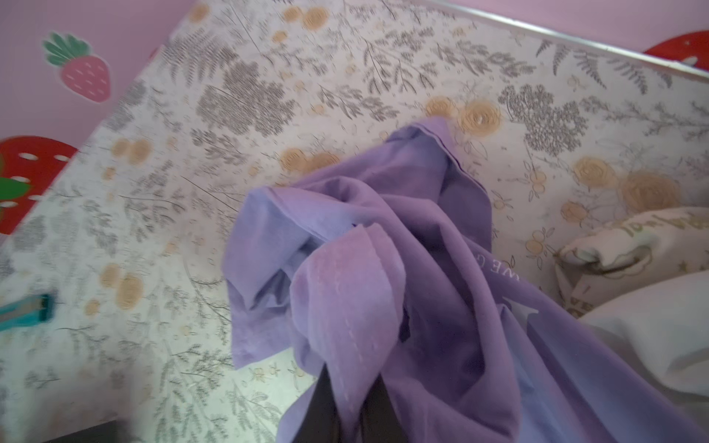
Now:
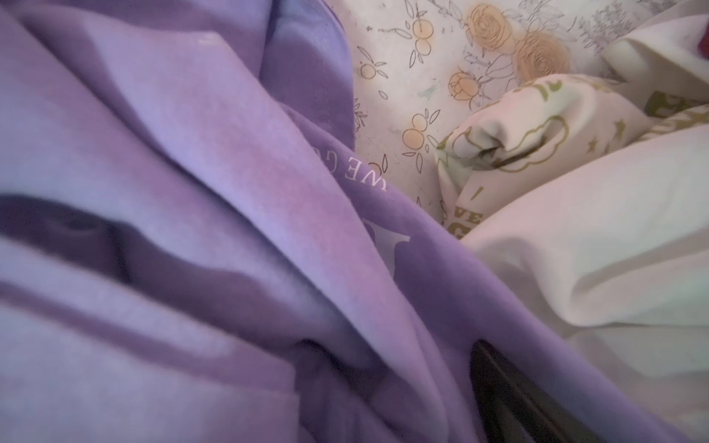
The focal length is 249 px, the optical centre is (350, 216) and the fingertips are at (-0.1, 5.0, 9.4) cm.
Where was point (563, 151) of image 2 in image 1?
[652, 269]
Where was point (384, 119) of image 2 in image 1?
[511, 233]
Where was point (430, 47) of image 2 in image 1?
[544, 188]
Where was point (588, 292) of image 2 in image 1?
[682, 370]
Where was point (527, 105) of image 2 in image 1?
[616, 239]
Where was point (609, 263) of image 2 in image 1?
[694, 350]
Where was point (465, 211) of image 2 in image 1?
[579, 301]
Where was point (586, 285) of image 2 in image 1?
[680, 364]
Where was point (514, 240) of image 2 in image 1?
[619, 324]
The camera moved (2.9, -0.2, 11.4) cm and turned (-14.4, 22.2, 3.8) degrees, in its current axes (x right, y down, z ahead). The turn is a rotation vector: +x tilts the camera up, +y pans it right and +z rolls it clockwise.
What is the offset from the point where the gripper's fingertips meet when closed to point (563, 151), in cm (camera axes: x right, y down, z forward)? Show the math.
In image 1: (652, 269)
Lens distortion: small
Without the rotation = (652, 269) rotated by (14.4, -22.2, -3.8) degrees = (483, 187)
Shift in x = 483 − 563 = -80 px
Pixels from centre = 483 − 350 = 133 px
Depth = (focal length × move right − pixels from centre × move ahead) ÷ shift = (249 × 2.9 − 133 × 11.4) ÷ (-80) = (722.1 − 1516.2) ÷ (-80) = -794.1 ÷ (-80) = 9.9 cm
Right of the camera ≈ 8.5 cm
Down from the camera ≈ -2.4 cm
From the fingertips = (right, down, depth) − fingertips = (8.5, -2.4, 9.9) − (-0.1, 5.0, 9.4) = (8.6, -7.4, 0.5) cm
Between the fingers? no
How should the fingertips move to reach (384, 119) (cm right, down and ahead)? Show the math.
In image 1: (511, 233)
Lens distortion: small, but non-square pixels can throw off triangulation
Estimated depth ≈ 13.9 cm
Right of the camera ≈ 1.9 cm
Down from the camera ≈ -5.0 cm
From the fingertips = (right, down, depth) − fingertips = (1.9, -5.0, 13.9) − (-0.1, 5.0, 9.4) = (2.0, -10.0, 4.5) cm
Between the fingers? no
